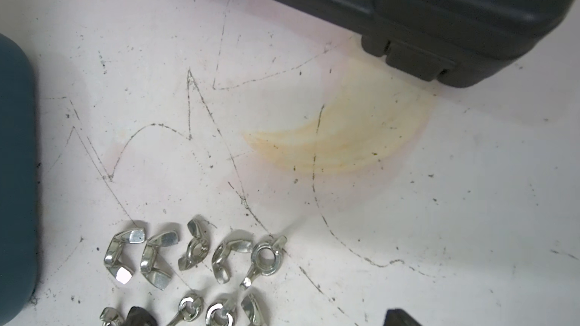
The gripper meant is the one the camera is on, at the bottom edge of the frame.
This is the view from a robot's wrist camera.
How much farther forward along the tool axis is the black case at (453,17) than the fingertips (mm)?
61 mm
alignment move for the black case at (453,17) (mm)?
78 mm right, 97 mm up
